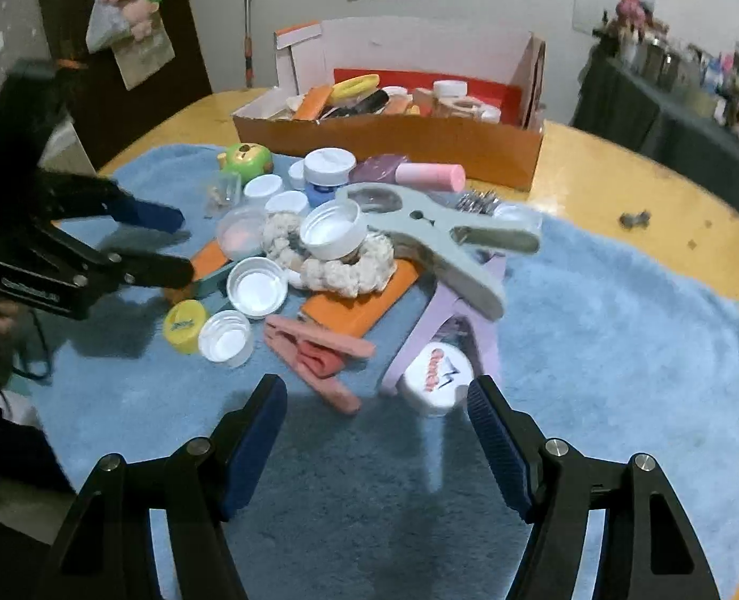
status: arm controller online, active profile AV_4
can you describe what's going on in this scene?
a pile of small items like bottle caps, plastic clips and a beige scrunchie sits on a blue cloth over a yellowish table. behind it is an open cardboard box with more odds and ends inside. black gripper jaws show at the bottom, and another dark gripper reaches in from the left.
What's the camera depth reading for the pink clip at (x=319, y=355)? Give it in cm. Round it. Format: JSON
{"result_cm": 14}
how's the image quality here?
a bit soft and grainy, with dim indoor light
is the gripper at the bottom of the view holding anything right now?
no, its jaws are open and there's nothing gripped between them.
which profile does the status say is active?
the active profile is AV_4.
